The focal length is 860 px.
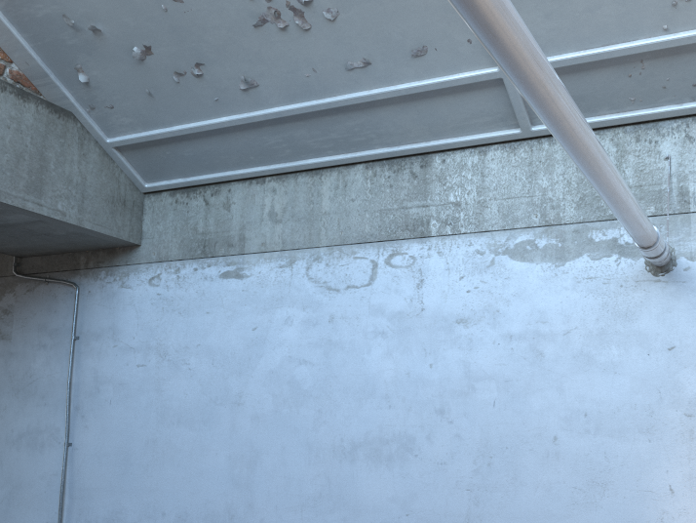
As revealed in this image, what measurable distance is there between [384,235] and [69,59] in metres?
2.00

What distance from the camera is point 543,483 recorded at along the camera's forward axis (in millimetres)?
4165

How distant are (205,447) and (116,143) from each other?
192 centimetres

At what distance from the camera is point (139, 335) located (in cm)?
545

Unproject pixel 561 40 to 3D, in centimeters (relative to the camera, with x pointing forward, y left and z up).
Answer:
(401, -97, 100)

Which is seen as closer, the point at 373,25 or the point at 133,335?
the point at 373,25

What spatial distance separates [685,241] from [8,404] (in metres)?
4.43

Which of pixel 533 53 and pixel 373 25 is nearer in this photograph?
pixel 533 53

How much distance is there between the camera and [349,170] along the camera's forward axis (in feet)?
16.3

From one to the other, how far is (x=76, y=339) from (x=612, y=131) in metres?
3.58

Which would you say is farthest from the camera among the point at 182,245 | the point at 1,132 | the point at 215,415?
the point at 182,245

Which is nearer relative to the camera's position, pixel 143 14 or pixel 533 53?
pixel 533 53

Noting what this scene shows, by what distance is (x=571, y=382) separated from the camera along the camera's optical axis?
4200 millimetres

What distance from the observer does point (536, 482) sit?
4.18m

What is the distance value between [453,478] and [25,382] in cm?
312

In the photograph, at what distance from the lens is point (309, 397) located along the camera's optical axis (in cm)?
482

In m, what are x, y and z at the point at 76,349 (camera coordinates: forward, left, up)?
(5.67, 1.81, -0.59)

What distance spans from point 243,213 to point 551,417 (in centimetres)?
220

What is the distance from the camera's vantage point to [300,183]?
5.11 metres

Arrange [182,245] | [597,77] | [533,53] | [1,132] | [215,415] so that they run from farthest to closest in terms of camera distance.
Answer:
[182,245]
[215,415]
[1,132]
[597,77]
[533,53]

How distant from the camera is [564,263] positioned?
14.2ft

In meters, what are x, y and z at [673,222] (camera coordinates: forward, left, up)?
(4.13, -1.53, 0.18)

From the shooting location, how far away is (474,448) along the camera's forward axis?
4.35 meters
